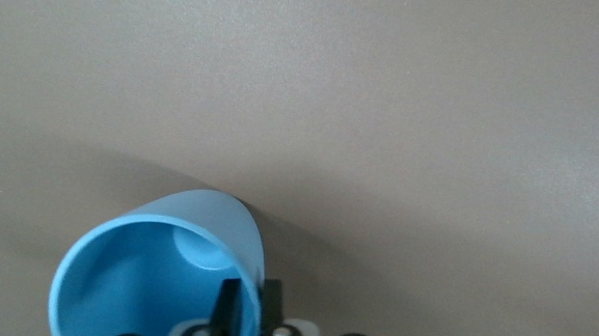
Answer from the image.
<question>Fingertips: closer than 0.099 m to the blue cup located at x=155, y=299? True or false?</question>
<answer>True</answer>
